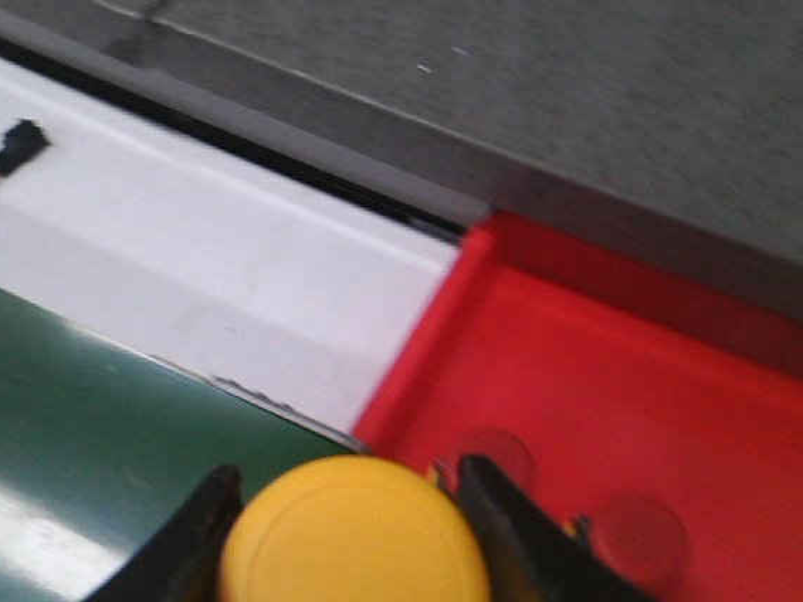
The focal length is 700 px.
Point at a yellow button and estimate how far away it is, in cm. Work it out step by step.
Location: (353, 575)
Edge pixels: (220, 568), (484, 568)
Size in the image = 484 - 220 = 264 px
Actual size: about 3.4 cm
Depth = focal length * actual size / size in the image = 700 * 3.4 / 264 = 9.0 cm
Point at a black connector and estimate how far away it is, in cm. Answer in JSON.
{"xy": [26, 141], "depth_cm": 45.8}
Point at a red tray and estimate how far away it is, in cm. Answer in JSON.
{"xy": [647, 389], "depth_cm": 39.3}
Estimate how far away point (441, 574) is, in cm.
8.9
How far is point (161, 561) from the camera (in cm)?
8.3
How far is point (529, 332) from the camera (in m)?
0.409
